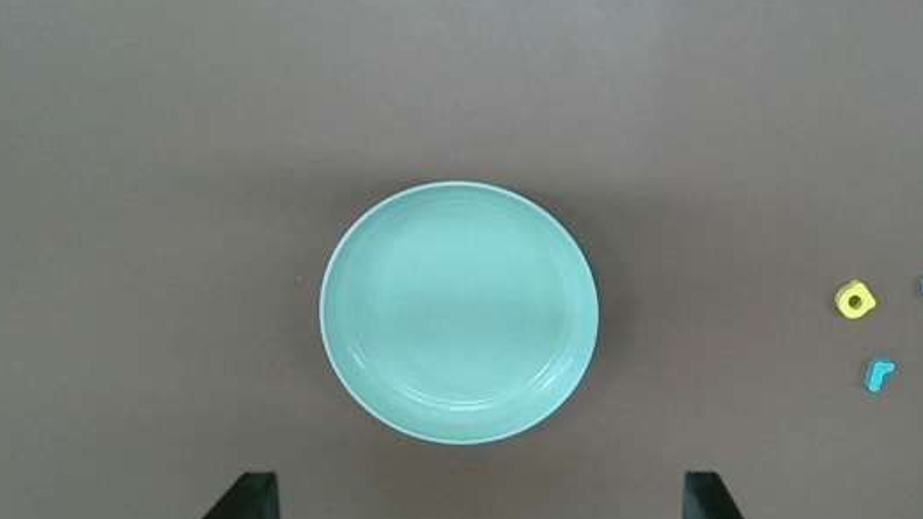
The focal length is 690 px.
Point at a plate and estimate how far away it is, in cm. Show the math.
Position in the image: (459, 307)
Edges: (319, 312), (597, 312)
Apparent size = 597 - 319 = 278 px
Actual size: about 19.8 cm
Distance = focal length * actual size / apparent size = 690 * 19.8 / 278 = 49.1 cm
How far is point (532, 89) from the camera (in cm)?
47.9
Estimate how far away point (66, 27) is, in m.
0.462
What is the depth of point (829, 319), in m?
0.521
